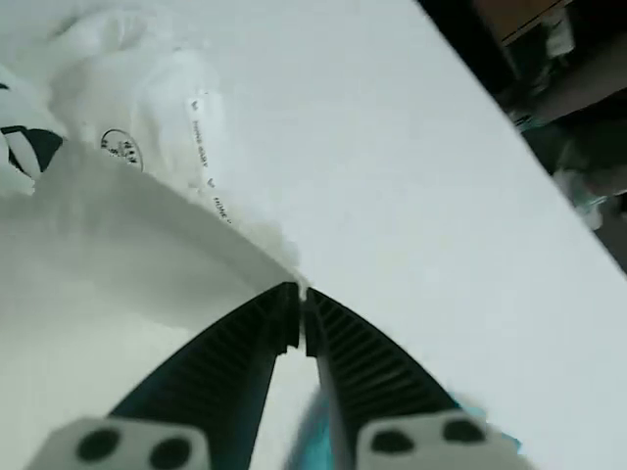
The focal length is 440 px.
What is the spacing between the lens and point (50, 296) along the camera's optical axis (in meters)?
0.232

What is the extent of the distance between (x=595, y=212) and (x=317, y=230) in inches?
60.32

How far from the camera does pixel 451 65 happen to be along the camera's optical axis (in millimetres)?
369

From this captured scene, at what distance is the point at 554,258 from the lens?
390 mm

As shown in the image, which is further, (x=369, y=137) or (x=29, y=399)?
(x=369, y=137)

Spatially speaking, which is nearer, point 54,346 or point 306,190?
point 54,346

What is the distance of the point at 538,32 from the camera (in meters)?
1.405

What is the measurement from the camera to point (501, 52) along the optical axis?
2.938 feet

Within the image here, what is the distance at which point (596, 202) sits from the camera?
1.474m

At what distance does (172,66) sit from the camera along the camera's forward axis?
10.78 inches

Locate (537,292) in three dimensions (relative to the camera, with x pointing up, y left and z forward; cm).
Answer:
(-4.8, -18.1, 37.6)

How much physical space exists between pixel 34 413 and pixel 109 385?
0.117 feet

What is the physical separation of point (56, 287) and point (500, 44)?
3.032 ft

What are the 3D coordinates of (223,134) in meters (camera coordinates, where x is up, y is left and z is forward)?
(0.064, 0.064, 0.281)

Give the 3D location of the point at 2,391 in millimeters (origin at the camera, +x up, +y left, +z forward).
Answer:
(-77, 159, 217)

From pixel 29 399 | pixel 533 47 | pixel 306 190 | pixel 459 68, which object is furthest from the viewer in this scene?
pixel 533 47

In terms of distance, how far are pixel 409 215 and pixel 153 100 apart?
19.2 cm

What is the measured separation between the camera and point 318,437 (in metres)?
0.273

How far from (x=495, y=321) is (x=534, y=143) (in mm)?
1248

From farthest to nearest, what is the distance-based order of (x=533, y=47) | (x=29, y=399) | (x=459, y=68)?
(x=533, y=47), (x=459, y=68), (x=29, y=399)

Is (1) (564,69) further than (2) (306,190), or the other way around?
(1) (564,69)

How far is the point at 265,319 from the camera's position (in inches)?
4.64

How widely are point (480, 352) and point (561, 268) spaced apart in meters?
0.118
